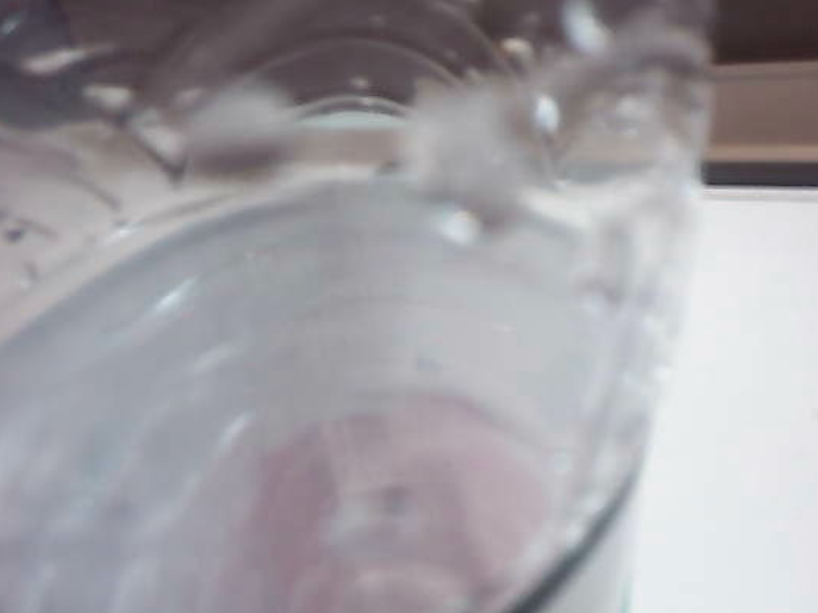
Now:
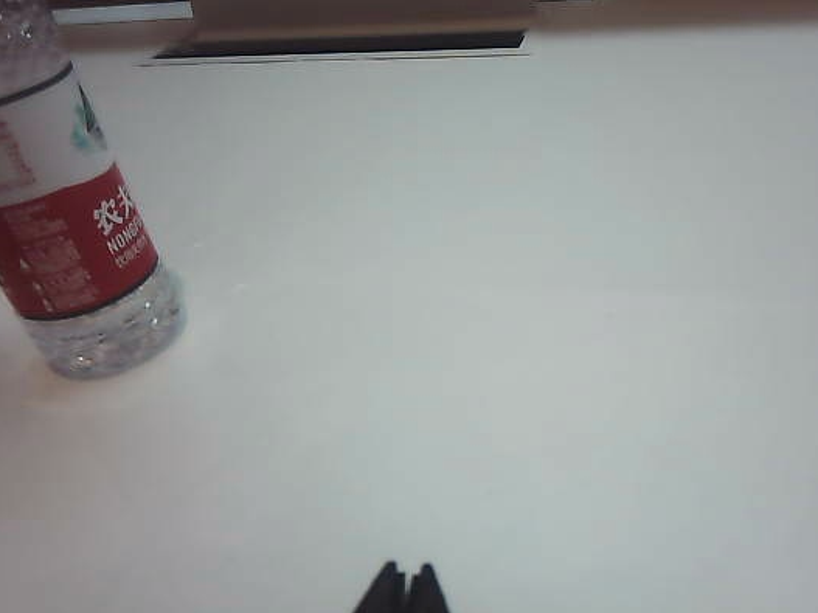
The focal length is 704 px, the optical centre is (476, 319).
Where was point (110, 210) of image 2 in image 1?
out of view
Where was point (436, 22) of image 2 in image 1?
[770, 149]
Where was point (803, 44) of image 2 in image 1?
out of view
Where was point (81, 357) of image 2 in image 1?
out of view
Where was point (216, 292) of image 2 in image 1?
out of view
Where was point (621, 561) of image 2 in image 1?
out of view
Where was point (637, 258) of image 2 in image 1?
out of view
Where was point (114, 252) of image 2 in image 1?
out of view
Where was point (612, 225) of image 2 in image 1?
out of view
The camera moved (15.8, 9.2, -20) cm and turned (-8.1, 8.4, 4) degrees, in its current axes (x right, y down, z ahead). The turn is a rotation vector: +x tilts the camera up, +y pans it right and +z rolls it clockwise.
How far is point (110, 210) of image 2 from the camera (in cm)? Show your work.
In image 1: out of view, so can't triangulate
Depth by eye: about 27.5 cm
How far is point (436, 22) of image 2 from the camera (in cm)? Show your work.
In image 1: (770, 149)
Lens distortion: small
With the camera's turn undone = (770, 149) rotated by (8.1, -8.4, -4) degrees = (650, 33)
Shift in x = 650 - 436 = 214 px
Pixels from centre = 650 - 476 = 174 px
Depth = (focal length * move right - pixels from centre * move ahead) / shift = (704 * 15.8 - 174 * (-20)) / 214 = (11123.2 - (-3480)) / 214 = 14603.2 / 214 = 68.2 cm
